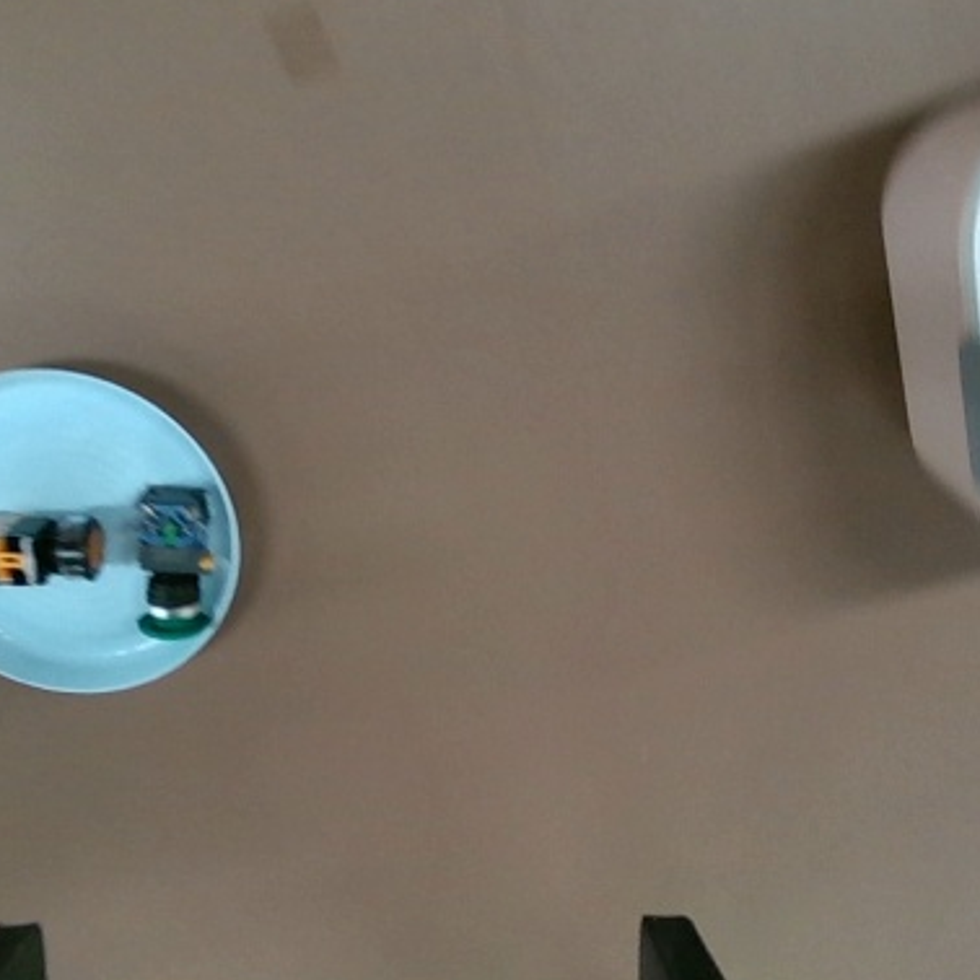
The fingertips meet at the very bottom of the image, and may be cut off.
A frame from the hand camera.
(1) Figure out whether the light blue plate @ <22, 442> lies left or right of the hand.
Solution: Left, that's it.
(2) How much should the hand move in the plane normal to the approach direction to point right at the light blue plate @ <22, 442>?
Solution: Shift 19.8 cm to the left and 9.1 cm up.
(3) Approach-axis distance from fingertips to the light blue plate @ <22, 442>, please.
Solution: 37.9 cm or so.
